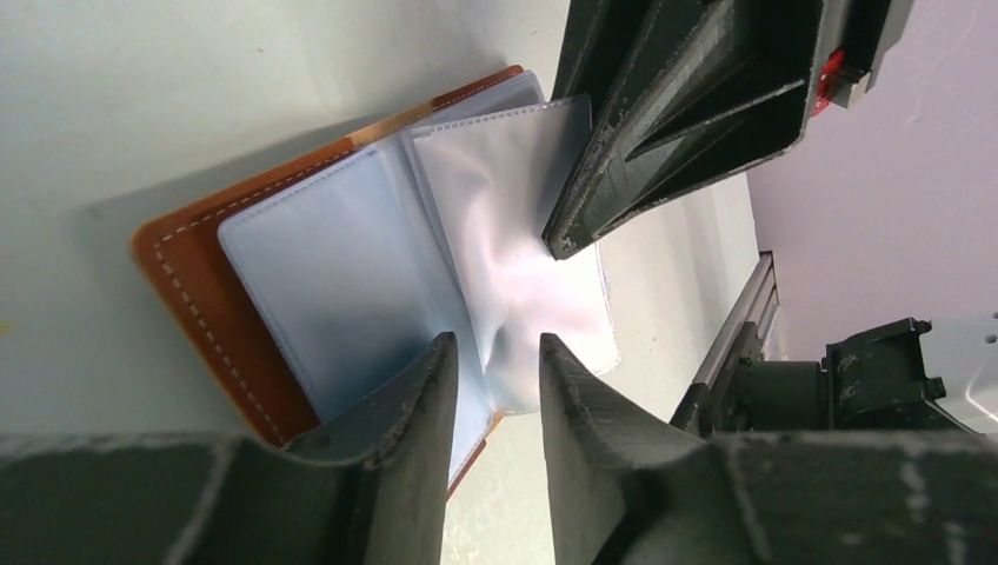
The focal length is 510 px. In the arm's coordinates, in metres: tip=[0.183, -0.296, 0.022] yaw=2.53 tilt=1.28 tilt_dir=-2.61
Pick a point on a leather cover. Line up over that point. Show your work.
Leather cover: pixel (181, 259)
Where the gripper would land: (444, 346)
Offset right in the image ≈ -0.079 m
Offset up in the image ≈ 0.014 m
Image right, in the arm's axes = (cos(yaw), sin(yaw)) = (cos(2.53), sin(2.53)) = (-0.819, 0.574)
Image up, in the arm's axes = (-sin(yaw), cos(yaw)) = (-0.574, -0.819)
Move = offset right × image right + offset up × image up = -0.079 × (-0.819, 0.574) + 0.014 × (-0.574, -0.819) = (0.057, -0.057) m
Target = tip + move = (0.183, -0.296) + (0.057, -0.057) = (0.240, -0.353) m
Length of the move = √(0.057² + (-0.057)²) = 0.081 m
Lined up before the move (within 0.02 m)? 0.081 ≥ 0.02, so no
